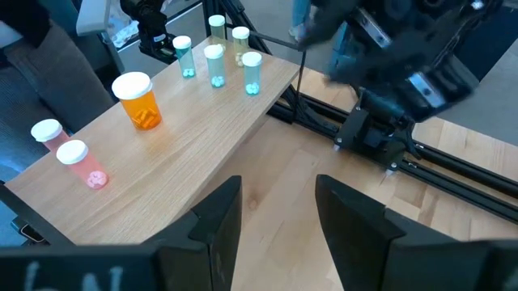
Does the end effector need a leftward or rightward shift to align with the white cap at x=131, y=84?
I'd say left.

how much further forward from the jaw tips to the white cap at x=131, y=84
9.0 inches from the fingertips.

